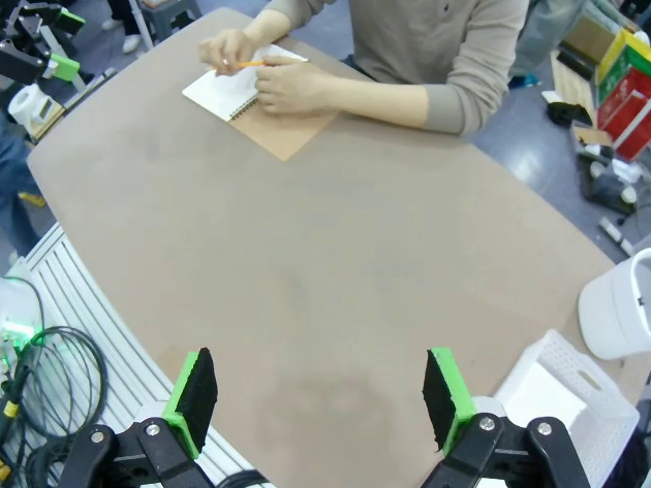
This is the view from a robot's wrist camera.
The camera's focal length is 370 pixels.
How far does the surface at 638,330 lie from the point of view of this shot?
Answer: Approximately 351 mm
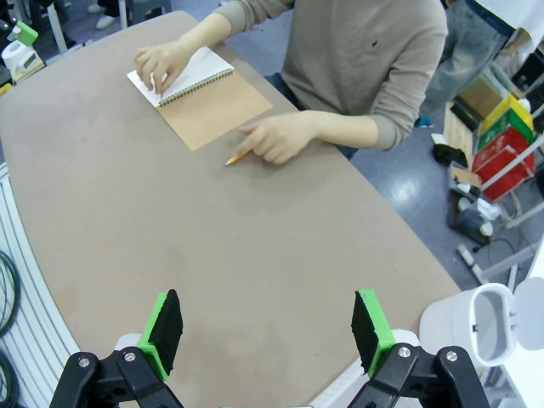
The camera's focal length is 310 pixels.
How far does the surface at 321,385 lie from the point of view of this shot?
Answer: Approximately 423 mm
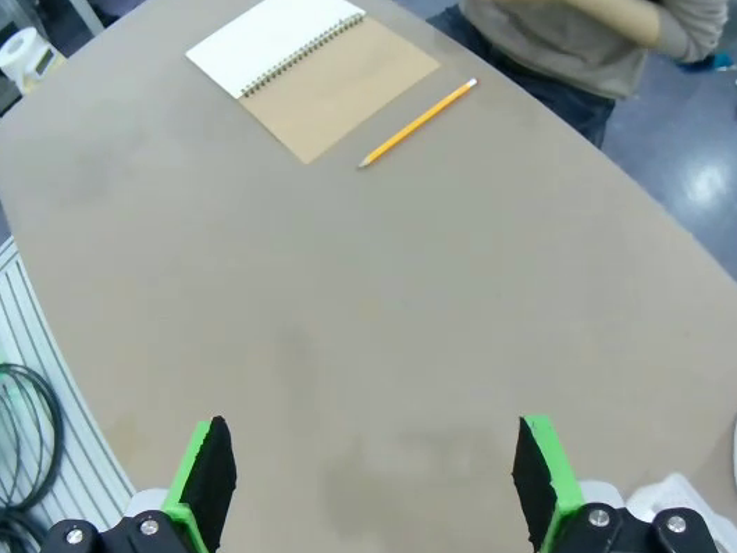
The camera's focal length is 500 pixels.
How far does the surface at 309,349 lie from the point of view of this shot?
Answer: Approximately 461 mm
